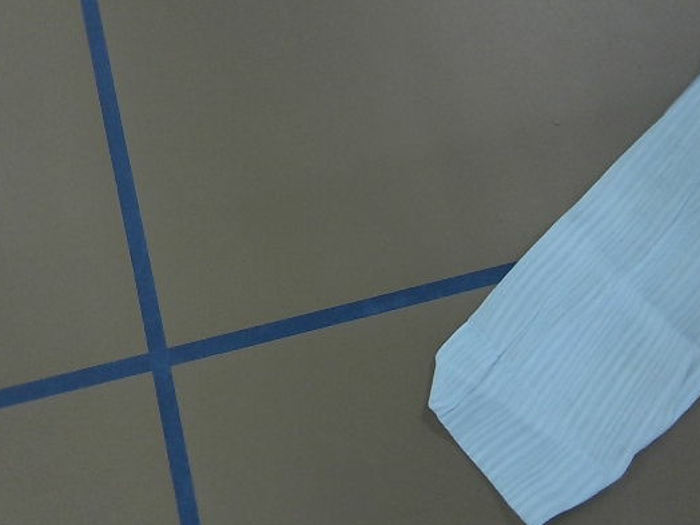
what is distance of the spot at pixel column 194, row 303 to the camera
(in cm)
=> 34.7 cm
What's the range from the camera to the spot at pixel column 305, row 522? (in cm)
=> 32.8 cm
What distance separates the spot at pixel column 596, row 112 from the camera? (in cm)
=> 38.1 cm
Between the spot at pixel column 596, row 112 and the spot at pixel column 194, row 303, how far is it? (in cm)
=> 26.6 cm
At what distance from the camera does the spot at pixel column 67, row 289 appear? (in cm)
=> 34.4 cm
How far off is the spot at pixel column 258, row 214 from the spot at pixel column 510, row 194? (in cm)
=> 14.9 cm
